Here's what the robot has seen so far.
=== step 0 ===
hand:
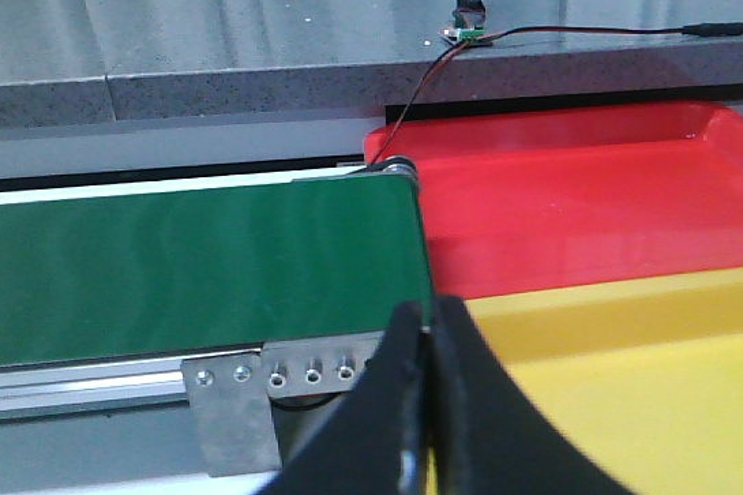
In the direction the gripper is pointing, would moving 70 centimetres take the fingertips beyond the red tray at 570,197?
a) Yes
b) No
a
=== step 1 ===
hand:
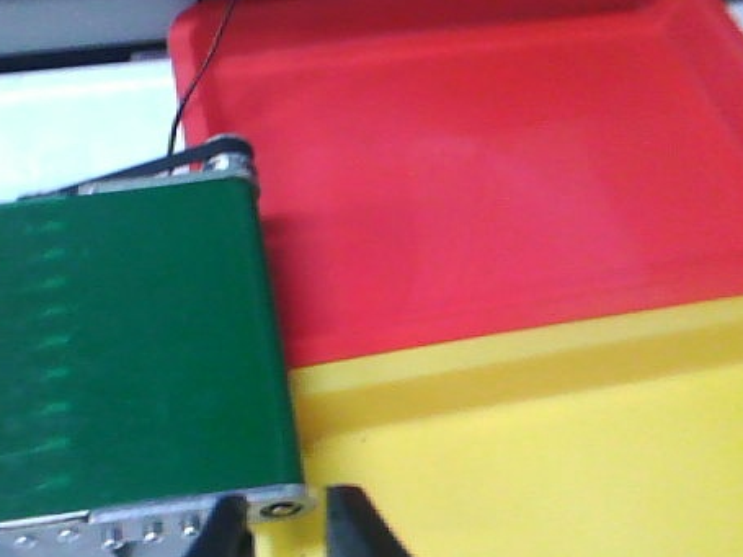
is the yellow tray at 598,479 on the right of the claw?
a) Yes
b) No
a
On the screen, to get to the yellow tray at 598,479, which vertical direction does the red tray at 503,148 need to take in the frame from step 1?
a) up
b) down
b
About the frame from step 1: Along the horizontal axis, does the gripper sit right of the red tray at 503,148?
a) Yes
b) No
b
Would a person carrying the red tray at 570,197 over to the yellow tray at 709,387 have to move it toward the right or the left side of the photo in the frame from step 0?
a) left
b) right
b
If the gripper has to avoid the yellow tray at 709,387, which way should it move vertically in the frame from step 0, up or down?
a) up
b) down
a
